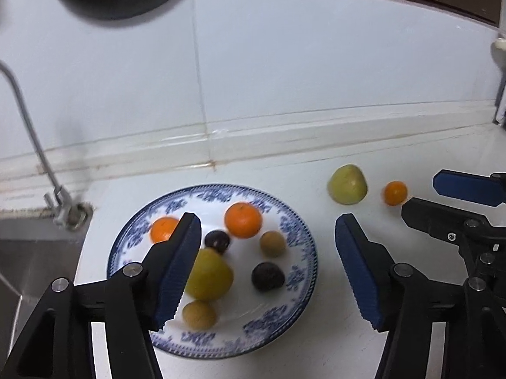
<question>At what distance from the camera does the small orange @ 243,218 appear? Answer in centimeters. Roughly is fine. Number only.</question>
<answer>27</answer>
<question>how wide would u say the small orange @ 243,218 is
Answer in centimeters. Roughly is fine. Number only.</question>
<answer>4</answer>
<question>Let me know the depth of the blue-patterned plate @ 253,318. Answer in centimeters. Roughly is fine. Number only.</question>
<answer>20</answer>
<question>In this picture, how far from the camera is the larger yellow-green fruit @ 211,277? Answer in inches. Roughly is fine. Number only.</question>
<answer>8</answer>
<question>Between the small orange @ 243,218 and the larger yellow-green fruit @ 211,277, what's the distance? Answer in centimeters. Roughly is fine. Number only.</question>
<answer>8</answer>
